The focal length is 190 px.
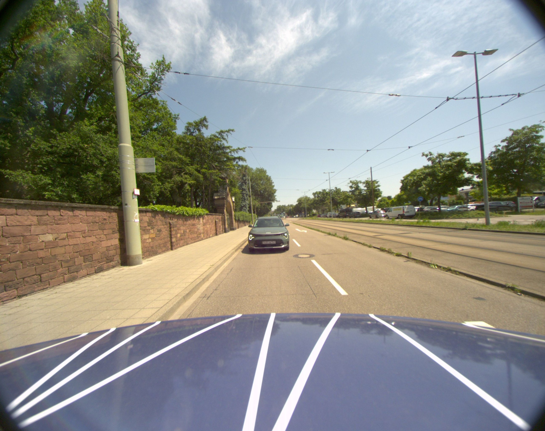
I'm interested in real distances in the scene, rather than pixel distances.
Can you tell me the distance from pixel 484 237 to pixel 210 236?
645 inches

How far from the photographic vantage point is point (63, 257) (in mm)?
4600

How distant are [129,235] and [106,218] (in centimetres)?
80

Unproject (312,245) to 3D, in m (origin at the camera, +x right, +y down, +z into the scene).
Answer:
(2.14, 1.52, 10.60)

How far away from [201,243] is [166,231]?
3571 millimetres

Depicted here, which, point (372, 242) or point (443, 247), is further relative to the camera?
point (372, 242)

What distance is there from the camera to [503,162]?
22.0m

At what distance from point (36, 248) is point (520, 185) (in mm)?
37663

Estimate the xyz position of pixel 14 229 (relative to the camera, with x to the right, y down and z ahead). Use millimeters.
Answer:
(-5109, 226, 3772)

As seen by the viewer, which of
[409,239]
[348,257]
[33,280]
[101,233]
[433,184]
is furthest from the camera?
[433,184]

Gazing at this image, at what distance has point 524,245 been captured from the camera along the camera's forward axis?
7.16 m

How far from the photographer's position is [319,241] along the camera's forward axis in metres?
11.7

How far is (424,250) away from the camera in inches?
296

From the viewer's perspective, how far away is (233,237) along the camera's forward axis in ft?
50.8

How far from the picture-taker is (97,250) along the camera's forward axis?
216 inches

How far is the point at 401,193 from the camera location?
58644 mm

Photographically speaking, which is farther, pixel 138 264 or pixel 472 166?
pixel 472 166

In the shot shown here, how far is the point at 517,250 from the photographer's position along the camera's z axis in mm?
6479

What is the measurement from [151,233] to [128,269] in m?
2.15

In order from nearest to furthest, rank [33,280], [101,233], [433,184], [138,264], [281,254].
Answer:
[33,280] → [101,233] → [138,264] → [281,254] → [433,184]

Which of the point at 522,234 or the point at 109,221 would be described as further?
the point at 522,234

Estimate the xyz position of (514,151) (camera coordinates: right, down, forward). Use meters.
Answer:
(28.32, -7.73, 22.49)

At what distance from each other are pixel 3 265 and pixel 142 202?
35860 millimetres
